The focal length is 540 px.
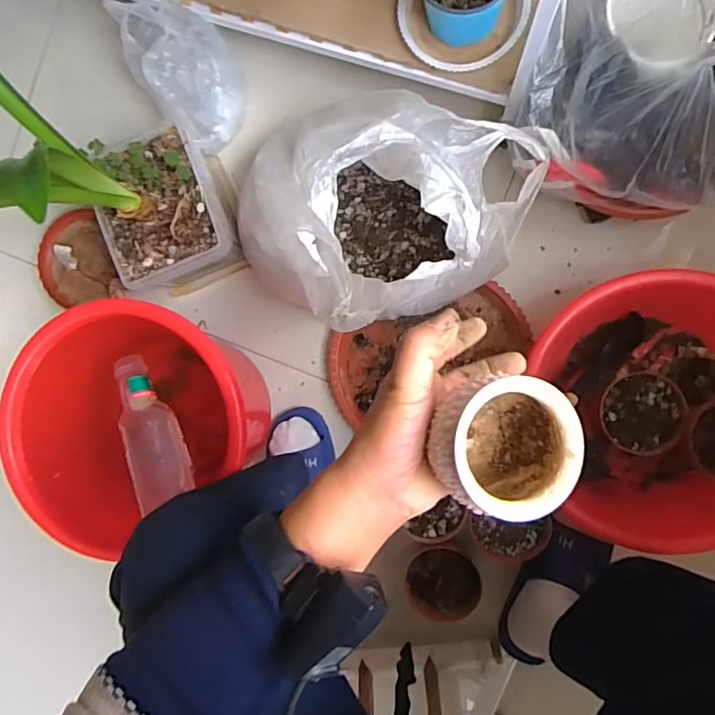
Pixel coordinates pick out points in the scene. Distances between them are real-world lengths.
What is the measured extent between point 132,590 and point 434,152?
51.3 cm

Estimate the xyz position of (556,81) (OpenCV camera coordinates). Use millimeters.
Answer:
(222, -309, 628)

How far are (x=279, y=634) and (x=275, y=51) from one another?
79.7 centimetres

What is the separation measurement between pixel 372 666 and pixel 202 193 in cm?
75.8

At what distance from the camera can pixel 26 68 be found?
1140mm

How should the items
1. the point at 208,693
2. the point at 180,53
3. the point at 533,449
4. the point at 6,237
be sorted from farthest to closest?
1. the point at 6,237
2. the point at 180,53
3. the point at 533,449
4. the point at 208,693

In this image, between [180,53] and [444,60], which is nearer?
[444,60]

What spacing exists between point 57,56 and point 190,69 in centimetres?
33.7

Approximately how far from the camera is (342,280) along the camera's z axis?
57.4 centimetres

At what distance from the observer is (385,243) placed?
0.823 metres

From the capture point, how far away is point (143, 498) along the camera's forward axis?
63.3 centimetres

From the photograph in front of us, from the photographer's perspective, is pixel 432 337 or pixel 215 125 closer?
pixel 432 337

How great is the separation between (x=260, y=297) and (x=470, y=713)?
786mm

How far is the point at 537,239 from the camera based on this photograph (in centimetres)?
83.7

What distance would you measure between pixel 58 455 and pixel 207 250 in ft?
1.105

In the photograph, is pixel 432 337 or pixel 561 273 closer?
pixel 432 337

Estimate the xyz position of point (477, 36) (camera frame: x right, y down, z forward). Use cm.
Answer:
(15.2, -40.7, 71.1)

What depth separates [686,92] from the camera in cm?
52.5

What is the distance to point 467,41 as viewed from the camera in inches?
28.21

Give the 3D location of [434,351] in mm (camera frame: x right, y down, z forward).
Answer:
(48, -4, 339)

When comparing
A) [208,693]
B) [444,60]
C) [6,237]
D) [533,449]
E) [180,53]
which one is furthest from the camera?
[6,237]

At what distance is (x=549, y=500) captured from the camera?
1.058ft

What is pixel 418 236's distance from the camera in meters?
0.842
